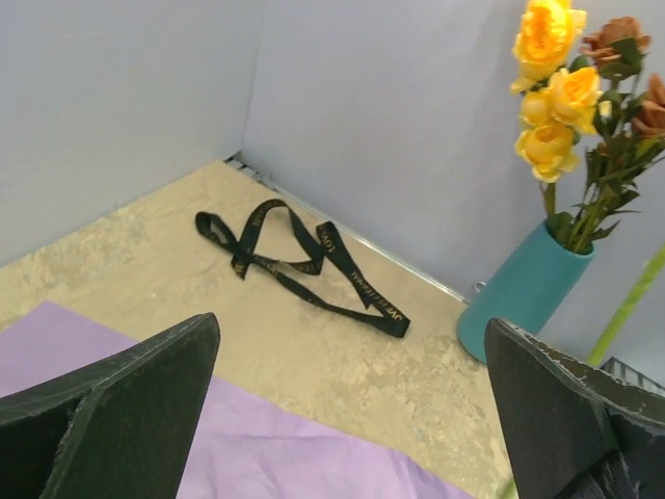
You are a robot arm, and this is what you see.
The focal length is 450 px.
For the spot at pixel 604,232 and the spot at pixel 107,449, whose distance to the camera is larger?

spot at pixel 604,232

Looking at this photo, what's the depth of the spot at pixel 522,377 (mm)?

108

Given the spot at pixel 62,113 and the spot at pixel 550,62, return the one closer to the camera.

spot at pixel 550,62

